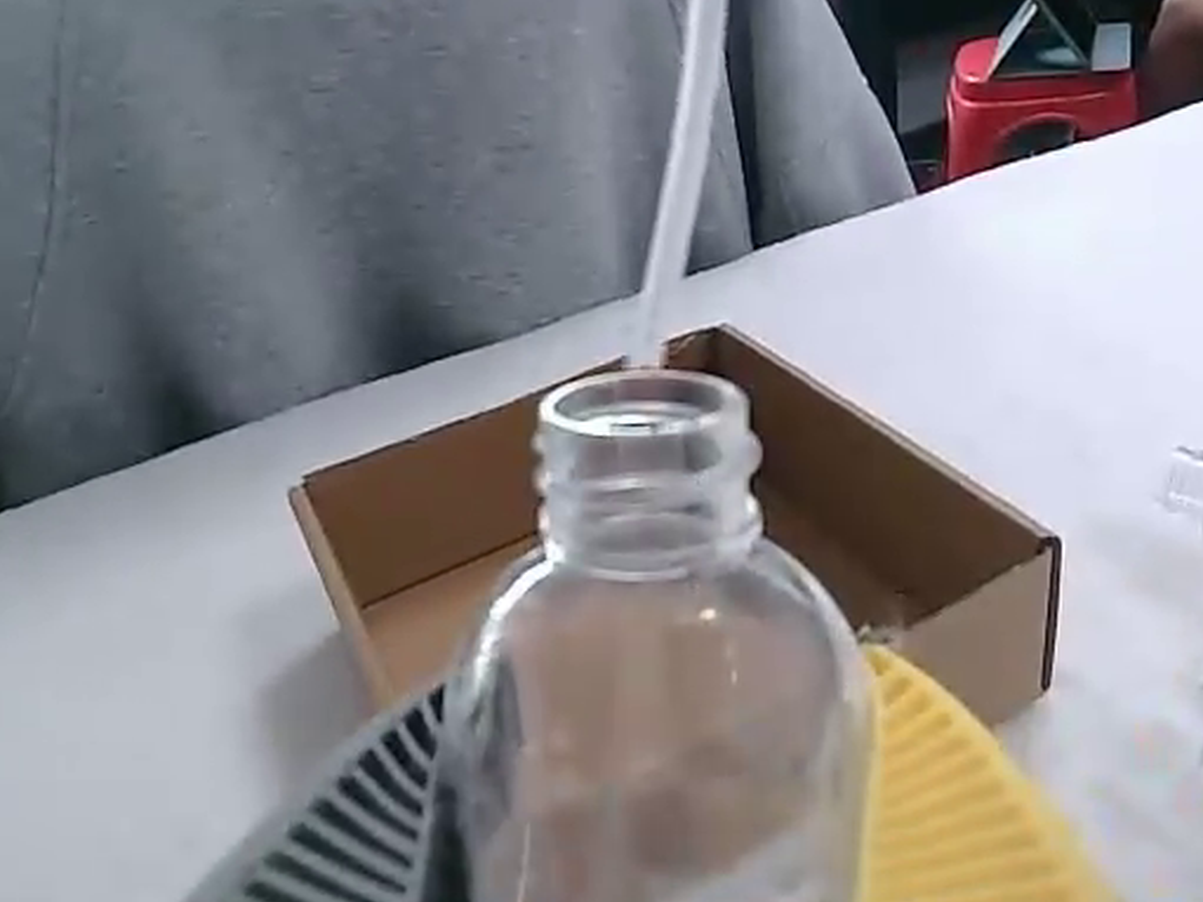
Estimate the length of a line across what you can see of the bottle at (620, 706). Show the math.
Physical size: about 4.1 cm
Edges: (450, 706), (867, 706)
Size in pixels = 867 - 450 = 417 px
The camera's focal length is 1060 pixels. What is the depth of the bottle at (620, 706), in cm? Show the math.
Distance = focal length * physical size / size in pixels = 1060 * 4.1 / 417 = 10.4 cm
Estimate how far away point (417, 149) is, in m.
0.42
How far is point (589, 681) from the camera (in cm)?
9.7
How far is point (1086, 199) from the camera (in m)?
0.52
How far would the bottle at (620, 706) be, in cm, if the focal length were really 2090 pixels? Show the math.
Distance = focal length * physical size / size in pixels = 2090 * 4.1 / 417 = 20.5 cm
